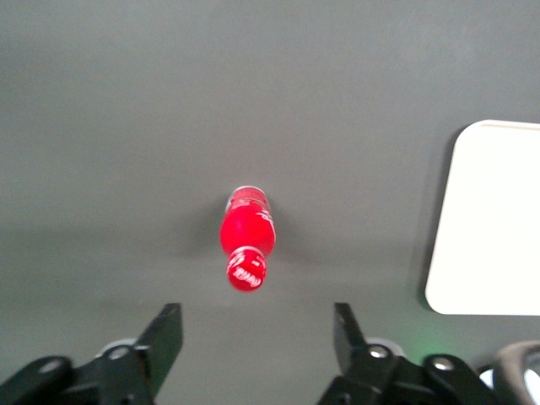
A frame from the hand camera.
What's the range from the camera to the spot at pixel (330, 80) (mm)?
380
What's the distance to the spot at pixel (505, 97) from the camera position (mm)?
403
Next: the spot at pixel (526, 285) or the spot at pixel (341, 83), which is closer to the camera?
spot at pixel (341, 83)
Quick check: how far is the spot at pixel (330, 80) from the spot at pixel (489, 288) (mm)?
374
Compute the depth of the spot at pixel (384, 169) in camera coordinates. In mm, please.
412
I'm wondering how far the spot at pixel (284, 98) is from the spot at pixel (384, 169). In mm, please.
154
What's farther from the viewpoint: the spot at pixel (489, 288) or the spot at pixel (284, 98)?
spot at pixel (489, 288)
